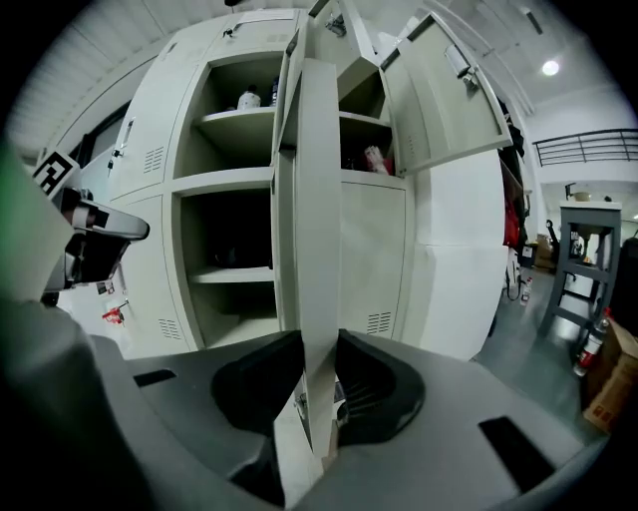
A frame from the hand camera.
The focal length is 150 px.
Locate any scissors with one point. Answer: I can't spot any scissors.
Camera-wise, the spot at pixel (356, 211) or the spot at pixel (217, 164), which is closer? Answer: The spot at pixel (356, 211), I think.
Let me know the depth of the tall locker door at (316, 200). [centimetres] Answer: Close to 7.8 centimetres.
